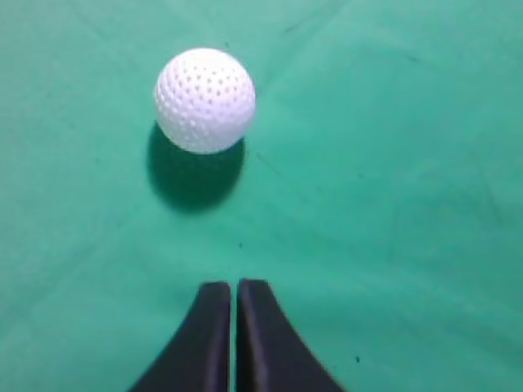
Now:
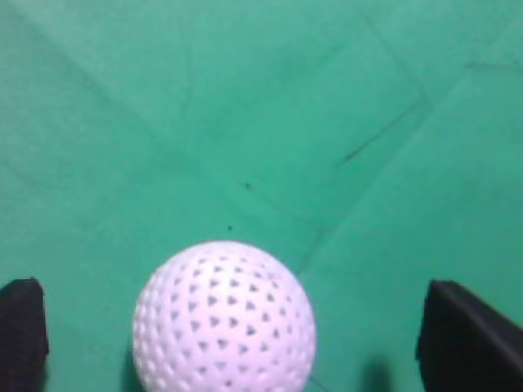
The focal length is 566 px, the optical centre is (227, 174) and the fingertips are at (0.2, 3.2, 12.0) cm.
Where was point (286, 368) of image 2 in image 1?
[234, 108]
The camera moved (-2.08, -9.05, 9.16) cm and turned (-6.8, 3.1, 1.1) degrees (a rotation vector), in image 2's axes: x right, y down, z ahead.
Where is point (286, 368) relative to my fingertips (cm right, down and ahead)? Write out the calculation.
Same point in image 1: (234, 108)
Lens distortion: small
Without the rotation = (234, 108) rotated by (6.8, -3.1, -1.1) degrees = (201, 39)
Shift in y = 39 - 368 = -329 px
Pixels from centre = 39 - 174 = -135 px
Depth = (focal length * move down - pixels from centre * move ahead) / shift = (566 * (-9.05) - (-135) * 9.16) / (-329) = (-5122.3 - (-1236.6)) / (-329) = -3885.7 / (-329) = 11.8 cm
Right of the camera = (x - centre x) * depth / focal length = (286 - 227) * 11.8 / 566 = 1.2 cm
Down from the camera = (y - centre y) * depth / focal length = (368 - 174) * 11.8 / 566 = 4.0 cm
From the fingertips = (right, down, depth) - fingertips = (1.2, 4.0, 11.8) - (0.2, 3.2, 12.0) = (1.0, 0.8, -0.2) cm
Between the fingers? yes
